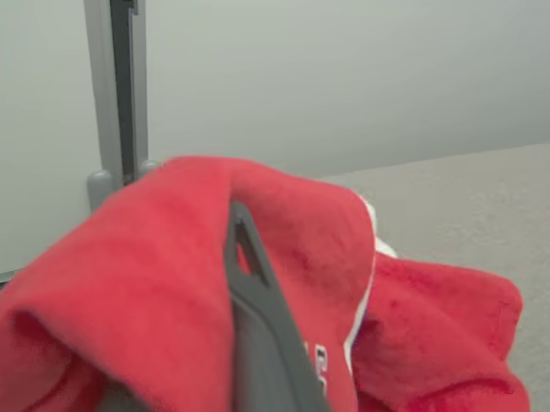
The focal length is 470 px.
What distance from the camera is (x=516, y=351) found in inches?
13.27

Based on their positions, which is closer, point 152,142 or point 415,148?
point 152,142

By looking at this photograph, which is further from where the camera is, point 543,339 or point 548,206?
point 548,206

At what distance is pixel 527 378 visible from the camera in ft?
1.054

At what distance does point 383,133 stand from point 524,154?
0.323 m

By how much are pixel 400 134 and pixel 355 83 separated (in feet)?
0.610

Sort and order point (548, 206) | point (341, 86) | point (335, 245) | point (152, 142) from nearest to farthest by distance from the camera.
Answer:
point (335, 245), point (548, 206), point (152, 142), point (341, 86)

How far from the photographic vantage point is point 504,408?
26.4cm

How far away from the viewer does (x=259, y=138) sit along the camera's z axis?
77.9 centimetres

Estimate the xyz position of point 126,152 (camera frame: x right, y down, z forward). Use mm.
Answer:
(-227, -81, 682)

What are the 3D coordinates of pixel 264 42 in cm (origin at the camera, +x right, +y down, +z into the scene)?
(-1.7, -24.0, 66.9)

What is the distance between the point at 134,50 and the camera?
588mm

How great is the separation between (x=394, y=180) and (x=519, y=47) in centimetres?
59.8

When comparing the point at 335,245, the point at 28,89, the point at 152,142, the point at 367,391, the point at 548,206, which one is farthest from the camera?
the point at 152,142

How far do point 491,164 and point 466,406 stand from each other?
386 mm

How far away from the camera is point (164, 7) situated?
573 millimetres

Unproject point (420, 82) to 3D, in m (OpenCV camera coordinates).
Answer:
(0.262, -0.226, 0.869)

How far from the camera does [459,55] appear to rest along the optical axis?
0.870m

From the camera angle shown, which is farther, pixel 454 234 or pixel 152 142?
pixel 152 142

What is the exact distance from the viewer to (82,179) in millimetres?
666

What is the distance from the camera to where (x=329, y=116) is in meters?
0.820

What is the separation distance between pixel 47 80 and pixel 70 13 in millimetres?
91

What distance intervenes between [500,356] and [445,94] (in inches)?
28.45
